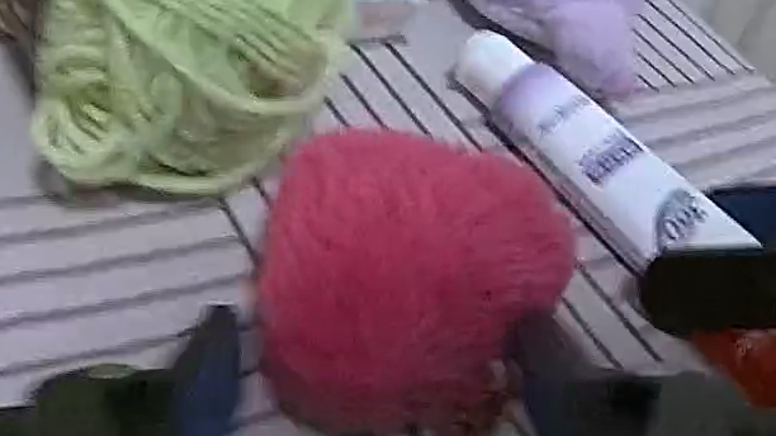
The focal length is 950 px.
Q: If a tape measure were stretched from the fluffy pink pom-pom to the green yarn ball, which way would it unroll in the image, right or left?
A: Left.
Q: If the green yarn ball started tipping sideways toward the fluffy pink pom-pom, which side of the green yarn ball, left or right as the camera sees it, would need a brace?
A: Right.
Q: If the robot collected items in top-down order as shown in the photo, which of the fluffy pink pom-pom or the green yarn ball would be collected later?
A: The fluffy pink pom-pom.
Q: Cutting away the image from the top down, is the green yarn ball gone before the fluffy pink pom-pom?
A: Yes.
